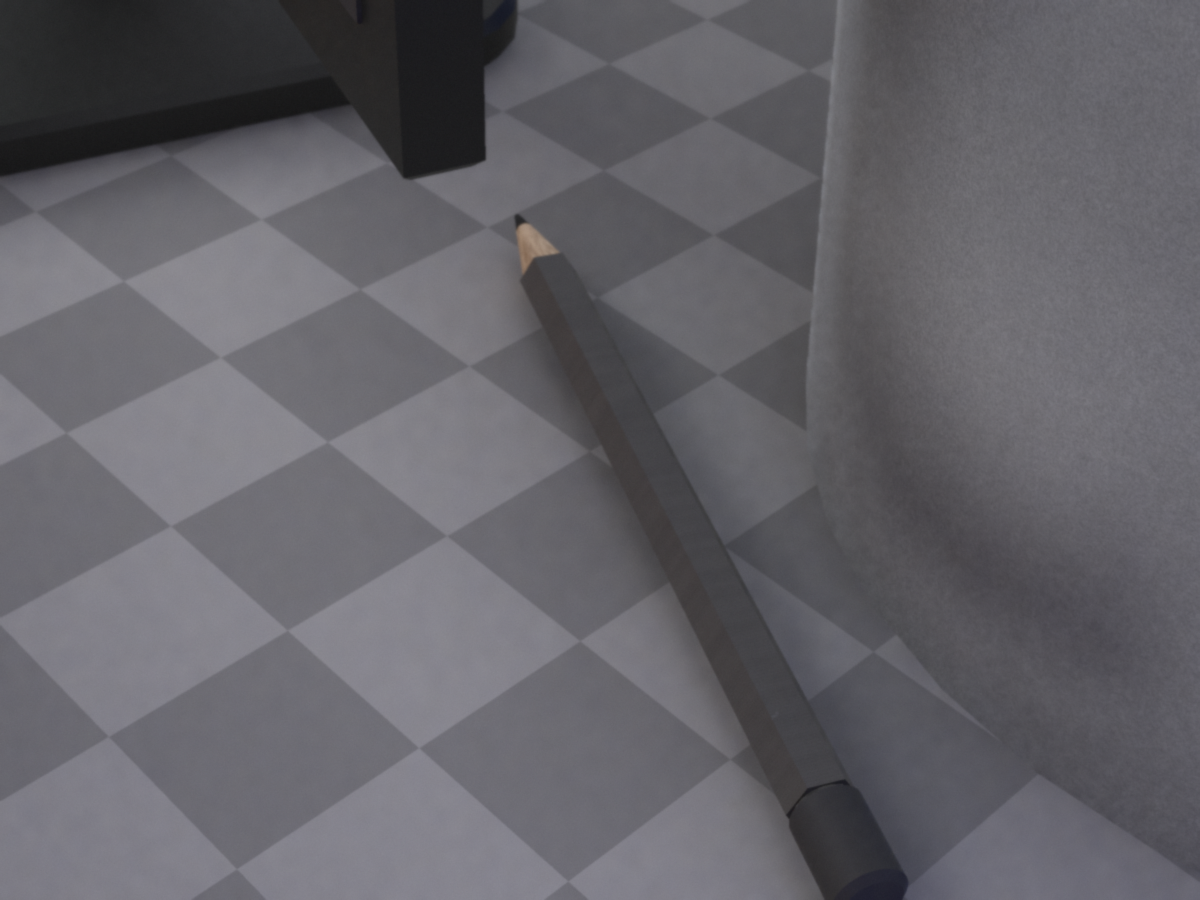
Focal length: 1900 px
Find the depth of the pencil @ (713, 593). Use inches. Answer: 9.8 inches
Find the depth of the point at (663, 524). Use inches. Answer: 10.3 inches
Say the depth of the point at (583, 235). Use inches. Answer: 12.9 inches
